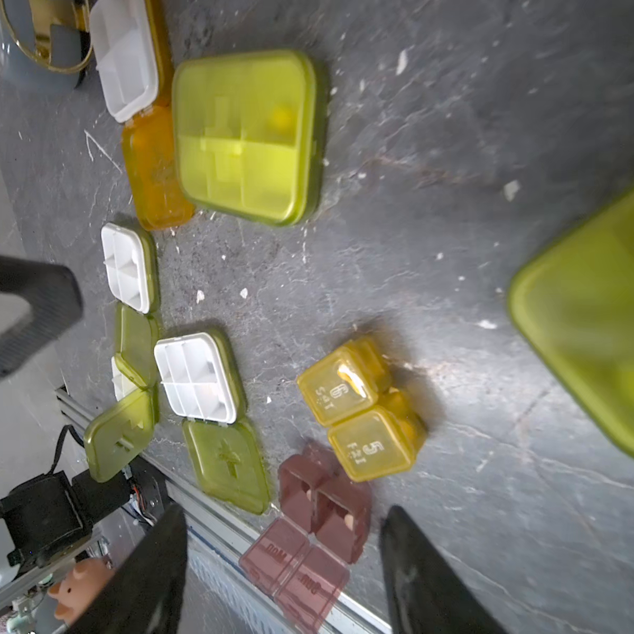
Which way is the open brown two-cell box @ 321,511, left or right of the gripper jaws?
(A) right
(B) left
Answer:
A
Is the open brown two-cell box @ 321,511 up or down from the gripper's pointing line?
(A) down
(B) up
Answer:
A
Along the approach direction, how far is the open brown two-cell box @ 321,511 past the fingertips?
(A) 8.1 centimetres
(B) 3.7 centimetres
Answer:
A
